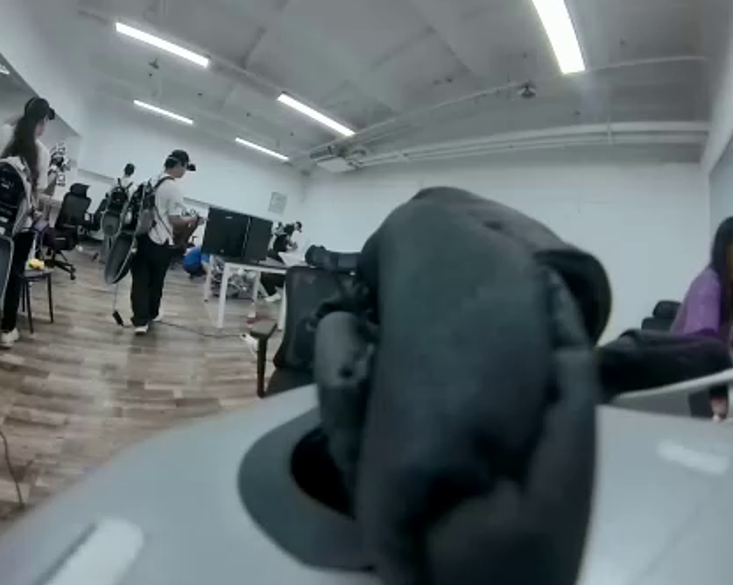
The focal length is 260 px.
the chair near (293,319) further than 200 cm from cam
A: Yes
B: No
B: No
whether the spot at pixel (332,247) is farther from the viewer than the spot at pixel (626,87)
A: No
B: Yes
B: Yes
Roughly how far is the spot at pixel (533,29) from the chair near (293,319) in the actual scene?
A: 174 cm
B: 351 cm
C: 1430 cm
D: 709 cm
B: 351 cm
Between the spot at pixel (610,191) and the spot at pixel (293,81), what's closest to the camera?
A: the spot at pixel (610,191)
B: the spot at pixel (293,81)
A: the spot at pixel (610,191)
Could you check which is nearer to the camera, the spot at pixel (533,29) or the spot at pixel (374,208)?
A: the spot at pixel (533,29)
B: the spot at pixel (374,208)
A: the spot at pixel (533,29)
